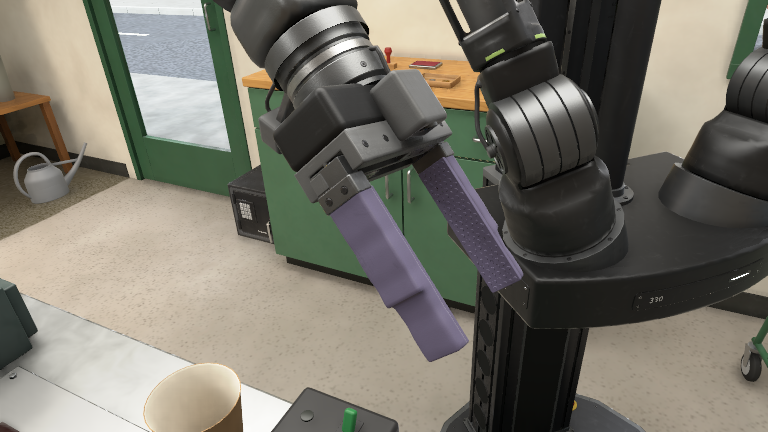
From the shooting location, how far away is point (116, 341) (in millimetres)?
668

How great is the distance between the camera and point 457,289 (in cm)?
193.4

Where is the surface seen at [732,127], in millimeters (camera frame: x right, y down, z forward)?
(499, -127, 724)

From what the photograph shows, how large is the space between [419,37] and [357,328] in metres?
1.20

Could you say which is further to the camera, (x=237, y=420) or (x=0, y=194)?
(x=0, y=194)

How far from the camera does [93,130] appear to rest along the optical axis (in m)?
3.32

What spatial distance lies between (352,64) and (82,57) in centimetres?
338.8

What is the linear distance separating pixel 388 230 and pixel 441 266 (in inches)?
66.10

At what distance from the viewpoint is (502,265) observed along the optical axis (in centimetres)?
34.2

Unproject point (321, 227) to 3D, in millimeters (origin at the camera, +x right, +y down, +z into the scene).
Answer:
(-260, 48, 2106)

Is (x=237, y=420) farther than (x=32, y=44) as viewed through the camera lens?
No

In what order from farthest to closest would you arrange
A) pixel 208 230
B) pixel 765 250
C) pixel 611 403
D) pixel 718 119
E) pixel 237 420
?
pixel 208 230 > pixel 611 403 > pixel 718 119 > pixel 765 250 > pixel 237 420

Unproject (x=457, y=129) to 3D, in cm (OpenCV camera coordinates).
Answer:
(23.7, -27.9, 163.1)

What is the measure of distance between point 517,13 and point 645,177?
1.505 ft

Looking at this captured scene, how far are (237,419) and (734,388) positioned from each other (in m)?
1.81

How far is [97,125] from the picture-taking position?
128.87 inches

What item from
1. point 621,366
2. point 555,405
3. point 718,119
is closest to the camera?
point 718,119

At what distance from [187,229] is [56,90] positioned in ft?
4.94

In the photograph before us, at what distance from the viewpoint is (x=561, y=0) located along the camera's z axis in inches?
28.75

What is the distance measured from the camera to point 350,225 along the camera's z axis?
26.9 cm

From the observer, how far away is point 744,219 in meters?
0.70

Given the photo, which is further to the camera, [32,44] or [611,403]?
[32,44]

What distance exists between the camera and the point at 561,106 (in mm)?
553
